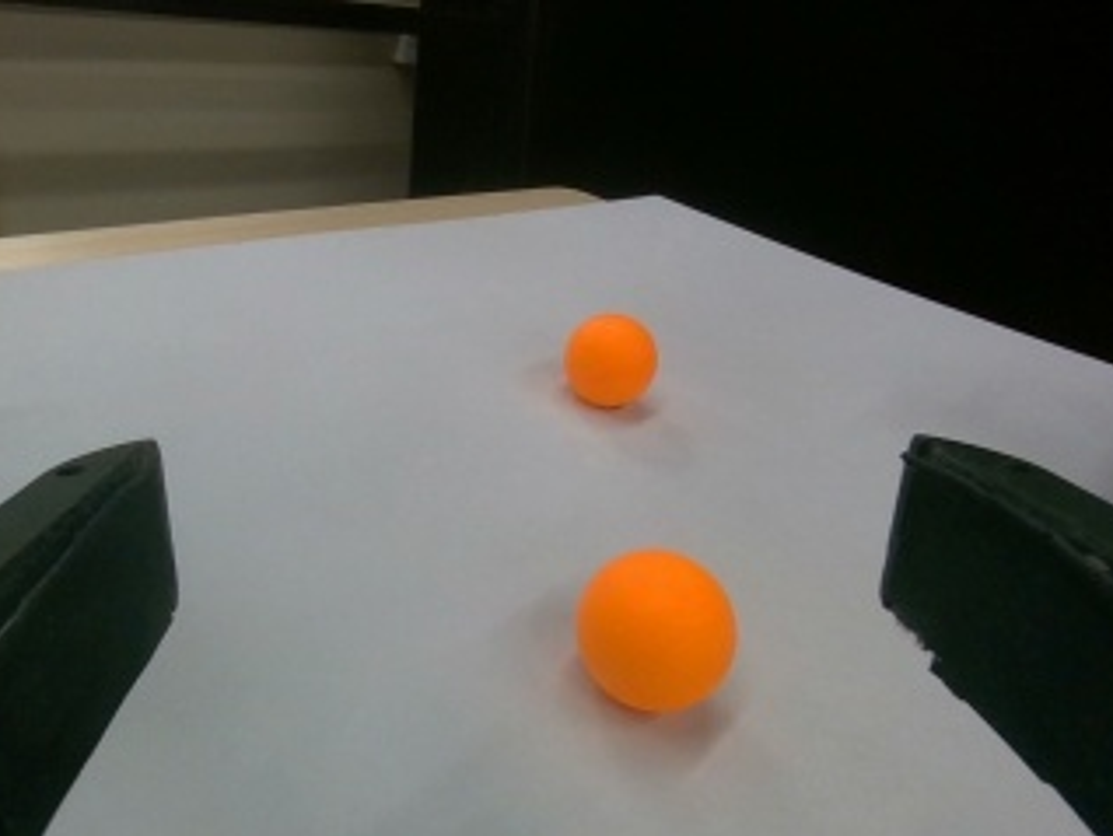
So how far away from us is the orange ball located at (656, 620) in this picture in millimetres?
175 mm
teleop here, will the orange ball located at (656, 620) fit between the pads at 20 mm open? Write 1 for yes and 0 for no.
0
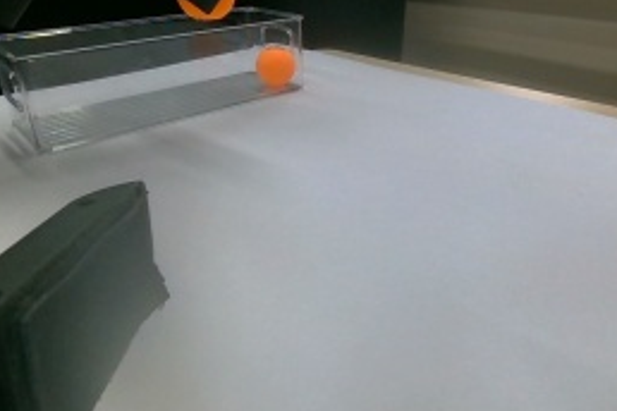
So how far away from us is the box located at (99, 80) in this picture in millimetres?
389 mm
